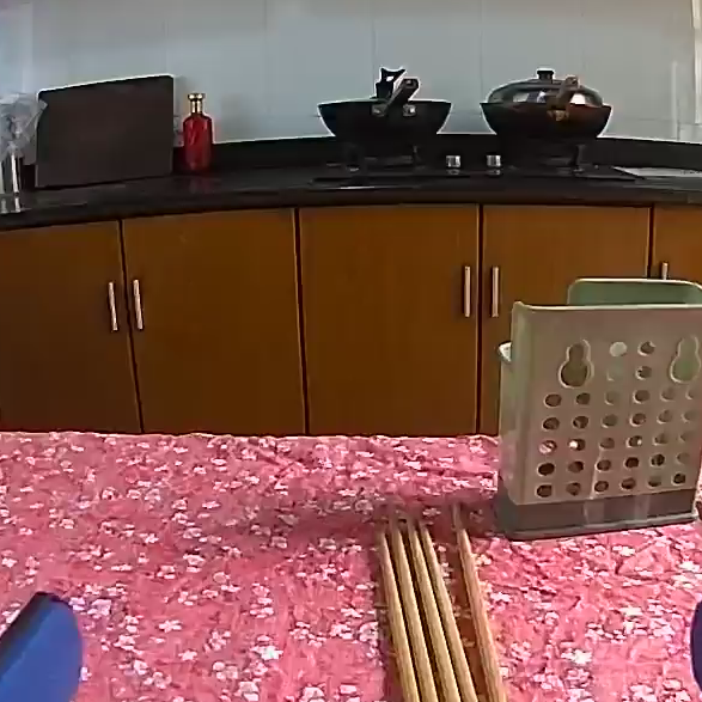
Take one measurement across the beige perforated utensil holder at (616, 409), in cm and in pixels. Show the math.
Real size ~ 15.7 cm
Edges: (612, 529), (618, 279)
Apparent size = sqrt((618 - 612)**2 + (529 - 279)**2) = 250 px
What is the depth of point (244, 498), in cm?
48.6
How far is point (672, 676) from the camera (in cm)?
30.8
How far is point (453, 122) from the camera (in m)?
1.962
